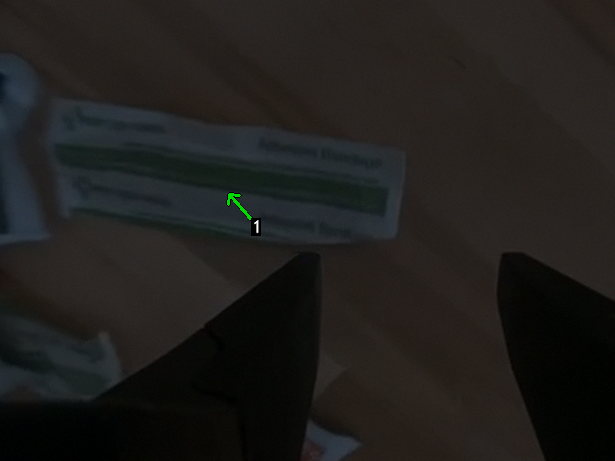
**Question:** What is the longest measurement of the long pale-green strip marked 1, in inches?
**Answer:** around 3.6 inches

